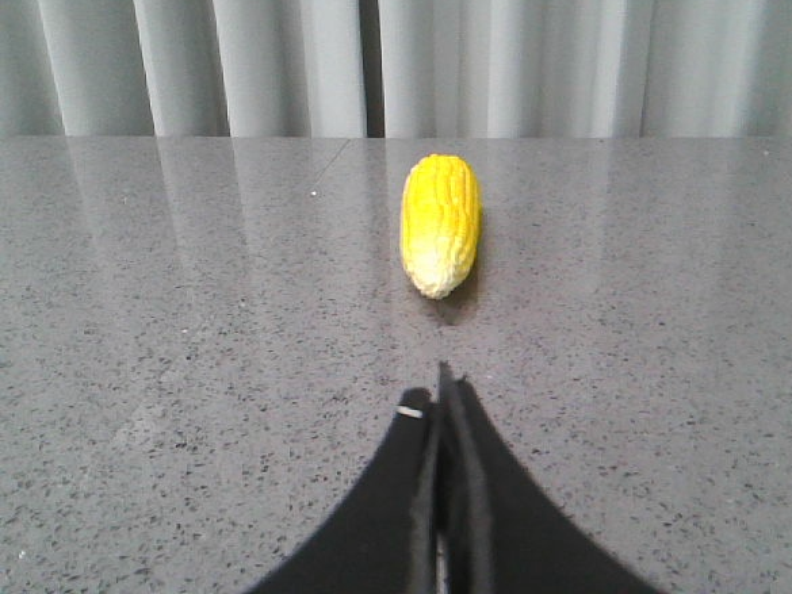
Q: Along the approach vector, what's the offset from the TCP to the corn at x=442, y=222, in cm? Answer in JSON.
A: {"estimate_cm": 25.4}
